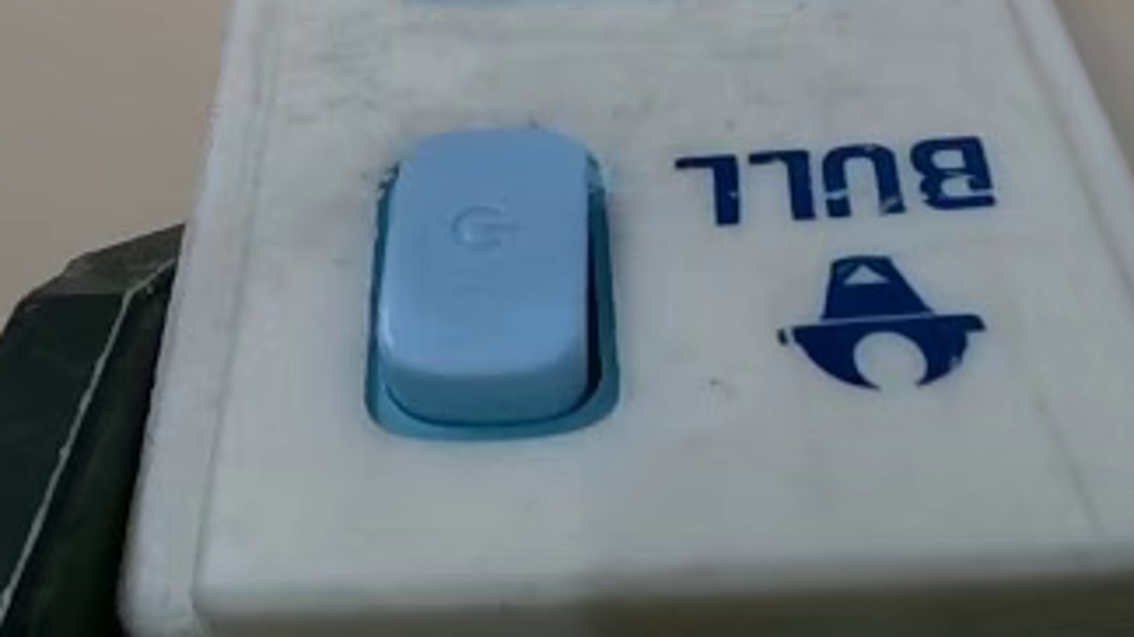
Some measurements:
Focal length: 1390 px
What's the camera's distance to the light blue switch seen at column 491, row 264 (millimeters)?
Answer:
About 69 millimeters.
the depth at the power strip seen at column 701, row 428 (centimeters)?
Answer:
Roughly 6.6 centimeters from the viewpoint.
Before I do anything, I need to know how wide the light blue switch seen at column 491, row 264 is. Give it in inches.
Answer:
0.4 inches, roughly.
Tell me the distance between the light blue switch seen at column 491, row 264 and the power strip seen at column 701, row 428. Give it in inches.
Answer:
Roughly 0.5 inches.
